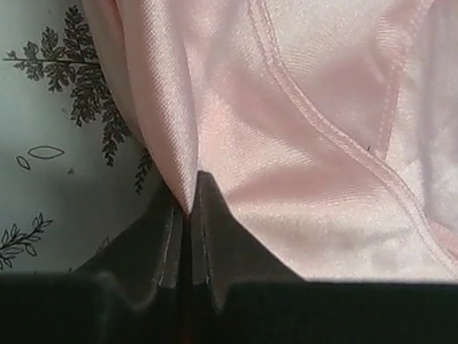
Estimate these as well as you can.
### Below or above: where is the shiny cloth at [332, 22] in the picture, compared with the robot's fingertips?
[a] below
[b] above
b

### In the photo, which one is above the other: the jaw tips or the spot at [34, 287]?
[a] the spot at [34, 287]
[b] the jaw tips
b

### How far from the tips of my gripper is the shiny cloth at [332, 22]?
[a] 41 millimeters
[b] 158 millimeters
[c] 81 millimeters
c

